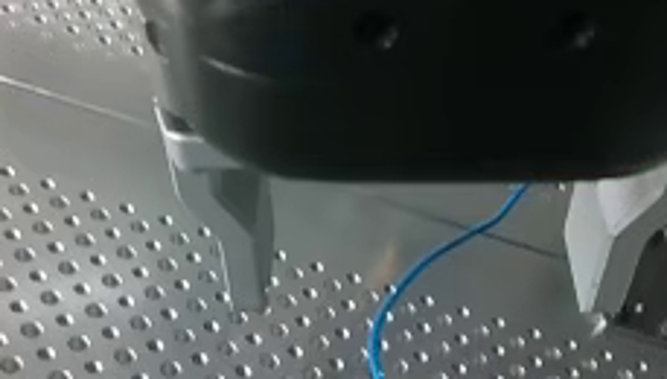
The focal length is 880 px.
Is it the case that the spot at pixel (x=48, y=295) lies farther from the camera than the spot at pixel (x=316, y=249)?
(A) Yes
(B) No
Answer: B
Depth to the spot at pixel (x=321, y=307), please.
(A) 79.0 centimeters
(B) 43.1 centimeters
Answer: B
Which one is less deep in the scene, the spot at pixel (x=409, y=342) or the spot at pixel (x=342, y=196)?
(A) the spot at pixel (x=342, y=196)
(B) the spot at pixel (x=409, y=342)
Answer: B
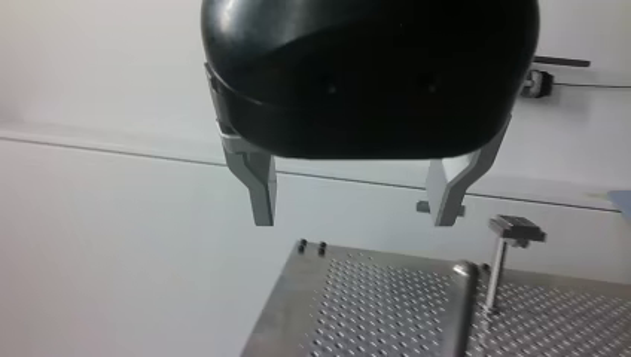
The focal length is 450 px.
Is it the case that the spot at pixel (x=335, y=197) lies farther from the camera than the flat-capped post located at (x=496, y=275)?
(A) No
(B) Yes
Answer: B
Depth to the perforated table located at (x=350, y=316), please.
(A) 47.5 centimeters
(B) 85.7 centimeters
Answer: A
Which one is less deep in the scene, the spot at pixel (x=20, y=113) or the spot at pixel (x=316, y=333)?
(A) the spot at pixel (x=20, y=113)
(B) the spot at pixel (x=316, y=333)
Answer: B
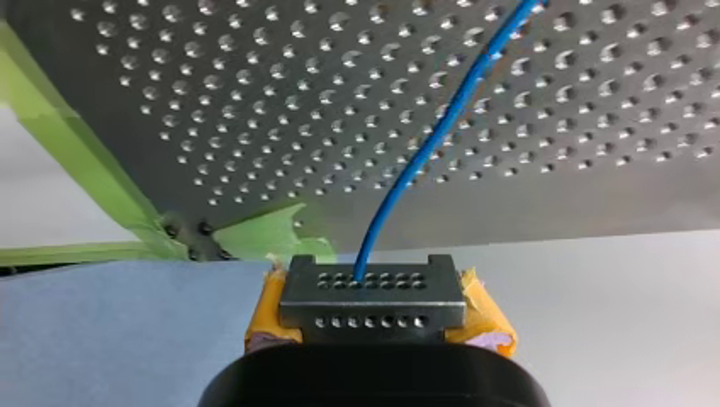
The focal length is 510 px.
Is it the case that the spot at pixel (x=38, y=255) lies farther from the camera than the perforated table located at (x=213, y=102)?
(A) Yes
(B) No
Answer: A
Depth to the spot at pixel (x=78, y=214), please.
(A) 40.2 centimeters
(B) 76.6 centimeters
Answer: A
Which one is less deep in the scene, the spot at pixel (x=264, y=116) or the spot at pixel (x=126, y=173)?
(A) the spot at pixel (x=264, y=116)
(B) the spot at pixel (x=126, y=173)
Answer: A
